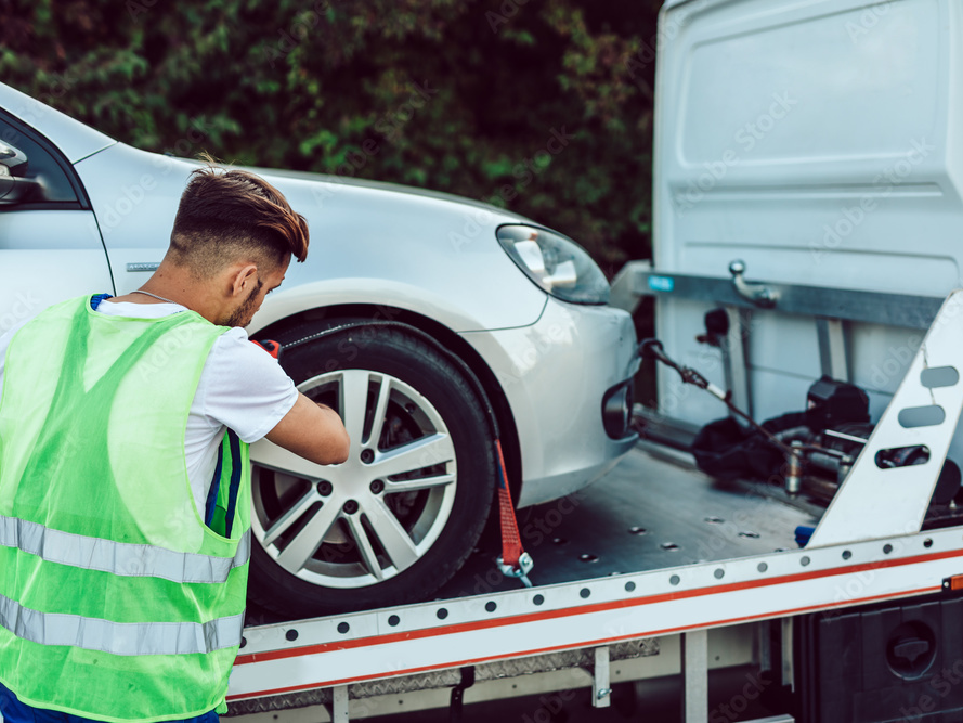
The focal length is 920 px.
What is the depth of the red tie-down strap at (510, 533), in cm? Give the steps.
Edge pixels: (500, 443), (501, 573)
Real size ≈ 30.5 cm
Apparent size = √((501 - 500)² + (573 - 443)²) = 130 px
Distance = focal length · real size / apparent size = 920 · 30.5 / 130 = 215.8 cm
